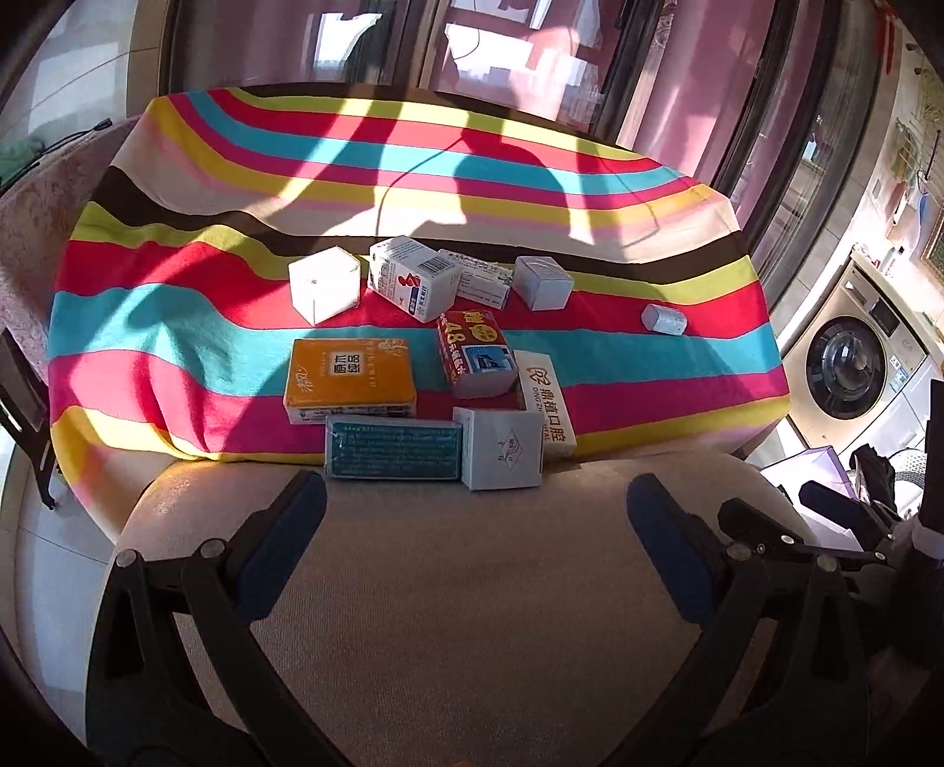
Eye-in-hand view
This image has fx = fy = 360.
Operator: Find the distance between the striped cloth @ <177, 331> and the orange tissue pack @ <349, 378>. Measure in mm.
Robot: The distance is about 120 mm.
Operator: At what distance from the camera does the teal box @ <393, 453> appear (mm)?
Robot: Its depth is about 174 mm.
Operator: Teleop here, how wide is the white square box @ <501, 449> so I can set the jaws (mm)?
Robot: Around 42 mm, I'd say.
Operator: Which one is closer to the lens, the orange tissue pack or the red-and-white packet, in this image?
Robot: The orange tissue pack is the nearer one.
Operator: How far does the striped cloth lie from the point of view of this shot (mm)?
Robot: 166 mm or so.
